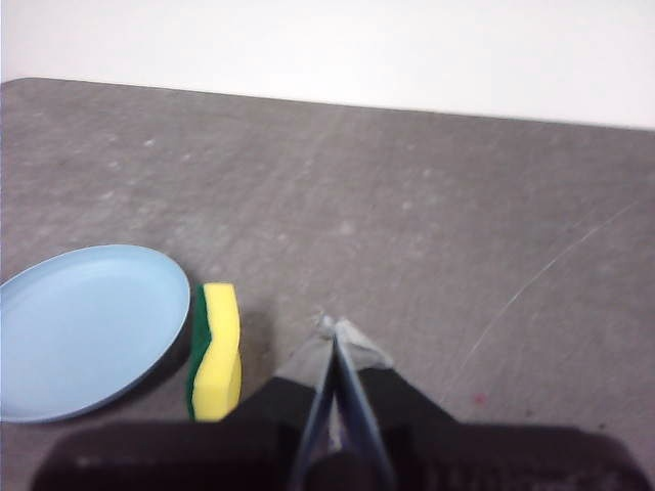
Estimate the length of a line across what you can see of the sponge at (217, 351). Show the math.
Physical span ≈ 3.6 cm
Edge pixels: (190, 351), (241, 351)
Span in pixels = 241 - 190 = 51 px
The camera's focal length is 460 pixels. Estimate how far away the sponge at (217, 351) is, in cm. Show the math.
Depth = focal length * physical span / span in pixels = 460 * 3.6 / 51 = 32.5 cm
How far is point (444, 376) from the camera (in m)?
0.383
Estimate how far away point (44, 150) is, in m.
0.699
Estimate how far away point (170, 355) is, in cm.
40.8
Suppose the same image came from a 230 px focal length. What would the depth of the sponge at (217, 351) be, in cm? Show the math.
Depth = focal length * physical span / span in pixels = 230 * 3.6 / 51 = 16.2 cm
